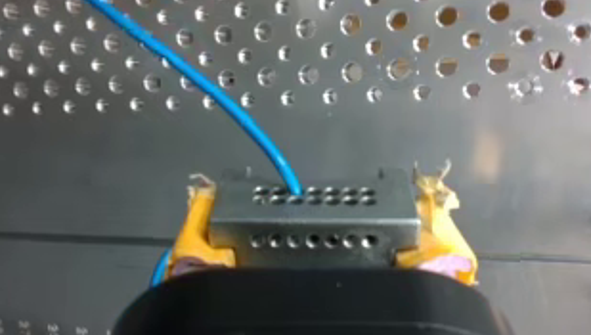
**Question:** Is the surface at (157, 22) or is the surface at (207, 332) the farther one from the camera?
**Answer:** surface at (157, 22)

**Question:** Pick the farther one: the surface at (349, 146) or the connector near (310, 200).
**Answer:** surface at (349, 146)

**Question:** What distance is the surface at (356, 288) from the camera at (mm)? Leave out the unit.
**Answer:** 83

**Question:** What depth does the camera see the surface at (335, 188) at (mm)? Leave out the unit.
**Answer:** 126

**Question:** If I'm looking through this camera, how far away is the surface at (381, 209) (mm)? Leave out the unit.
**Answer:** 119

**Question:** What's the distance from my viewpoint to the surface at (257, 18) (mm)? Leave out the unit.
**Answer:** 259

